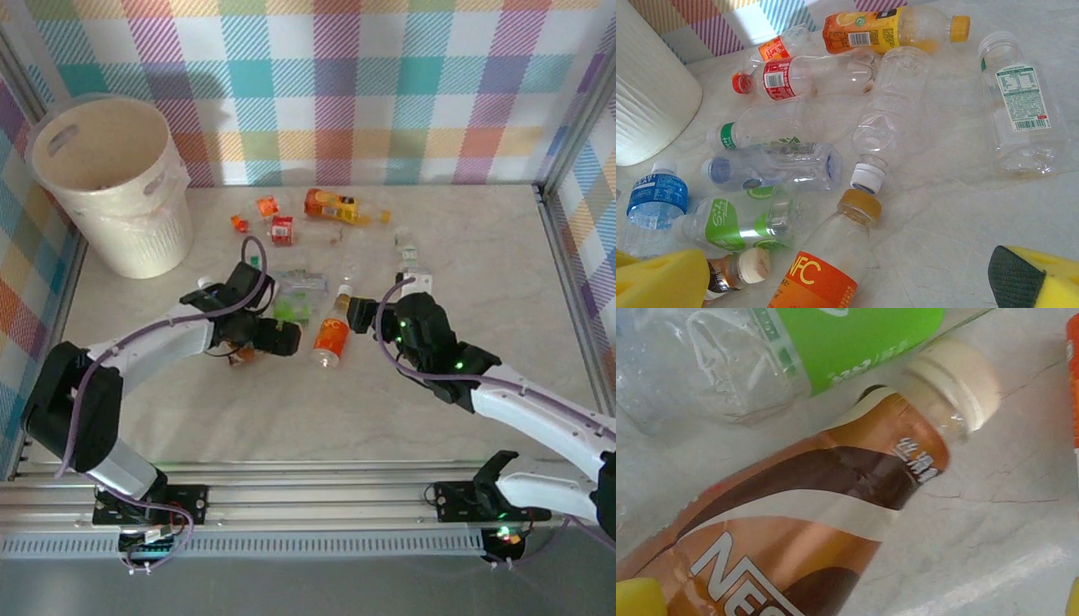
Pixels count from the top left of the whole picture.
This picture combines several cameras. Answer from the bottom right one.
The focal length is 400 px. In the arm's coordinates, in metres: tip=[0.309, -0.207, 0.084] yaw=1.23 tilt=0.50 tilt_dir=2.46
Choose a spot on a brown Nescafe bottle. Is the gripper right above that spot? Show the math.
Brown Nescafe bottle: at (797, 538)
Spot straight below the gripper: (852, 574)
Offset right in the picture ~ -0.015 m
Offset up in the picture ~ 0.012 m
Picture right, in the arm's axes = (cos(yaw), sin(yaw)) = (cos(1.23), sin(1.23)) = (0.334, 0.942)
Picture up, in the arm's axes = (-sin(yaw), cos(yaw)) = (-0.942, 0.334)
Move = offset right * picture right + offset up * picture up = -0.015 * (0.334, 0.942) + 0.012 * (-0.942, 0.334) = (-0.016, -0.010) m
Target = tip + move = (0.309, -0.207) + (-0.016, -0.010) = (0.293, -0.217) m
Length of the move = sqrt((-0.016)**2 + (-0.010)**2) = 0.019 m
Lined up (within 0.02 m)? 0.019 < 0.02, so yes
